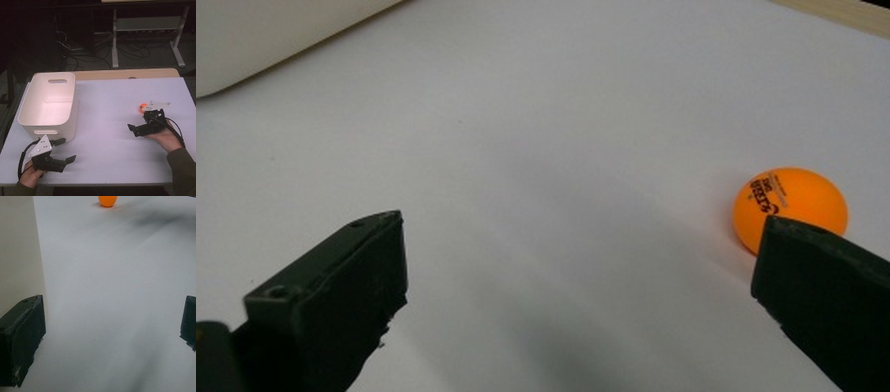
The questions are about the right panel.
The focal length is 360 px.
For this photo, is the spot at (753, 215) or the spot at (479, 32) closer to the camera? spot at (753, 215)
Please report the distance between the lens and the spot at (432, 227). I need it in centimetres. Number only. 17.1
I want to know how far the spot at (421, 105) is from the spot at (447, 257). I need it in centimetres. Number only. 10.5
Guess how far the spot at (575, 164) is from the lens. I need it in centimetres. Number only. 19.0
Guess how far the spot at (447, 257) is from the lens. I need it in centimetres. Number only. 16.3
